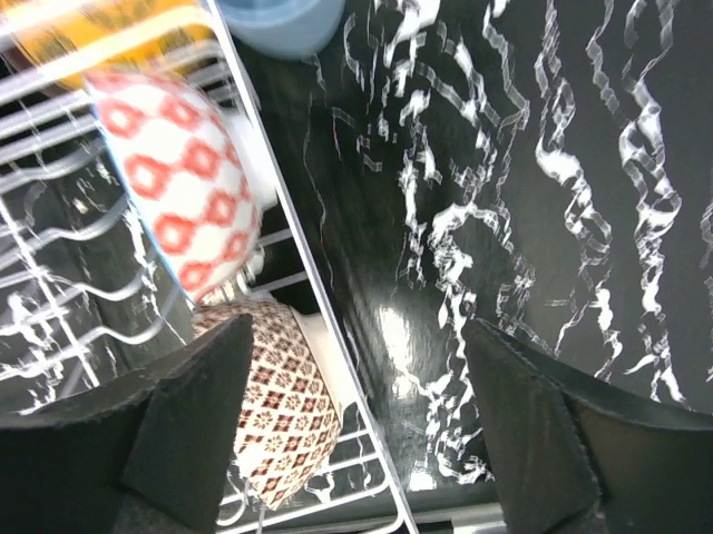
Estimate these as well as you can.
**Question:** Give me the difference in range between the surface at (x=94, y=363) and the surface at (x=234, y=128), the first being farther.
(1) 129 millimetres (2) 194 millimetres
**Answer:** 1

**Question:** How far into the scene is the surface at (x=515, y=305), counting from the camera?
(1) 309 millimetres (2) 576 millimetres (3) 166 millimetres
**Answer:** 1

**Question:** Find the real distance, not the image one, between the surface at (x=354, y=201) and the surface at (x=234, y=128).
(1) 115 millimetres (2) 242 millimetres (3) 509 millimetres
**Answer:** 1

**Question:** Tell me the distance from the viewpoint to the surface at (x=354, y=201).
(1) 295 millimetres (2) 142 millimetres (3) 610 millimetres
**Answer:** 1

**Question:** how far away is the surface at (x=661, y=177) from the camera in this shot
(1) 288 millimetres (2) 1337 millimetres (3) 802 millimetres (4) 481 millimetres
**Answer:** 1

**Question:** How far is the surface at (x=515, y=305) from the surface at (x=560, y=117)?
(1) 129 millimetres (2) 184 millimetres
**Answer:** 1

